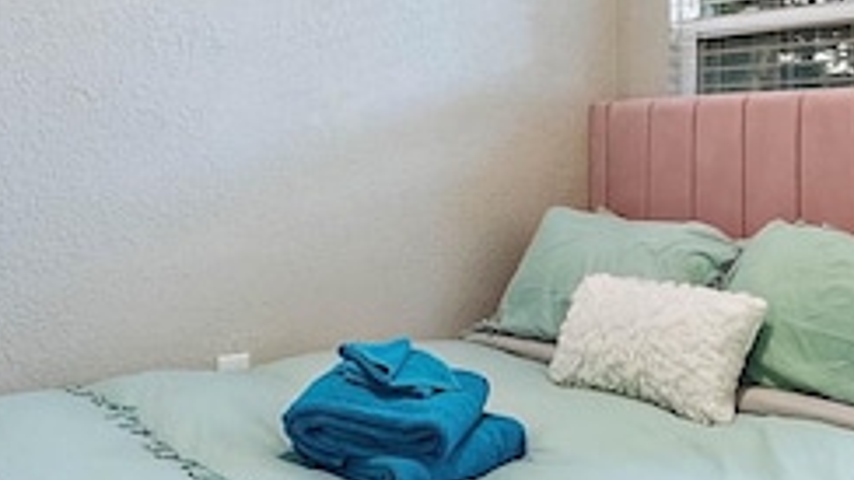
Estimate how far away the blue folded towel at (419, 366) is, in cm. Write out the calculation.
Opposite edges: (344, 366), (477, 375)
Real size ~ 24.0 cm
Size in pixels = sqrt((477 - 344)**2 + (375 - 366)**2) = 133 px
Focal length ~ 1110 px
Depth = focal length * real size / size in pixels = 1110 * 24.0 / 133 = 200.3 cm
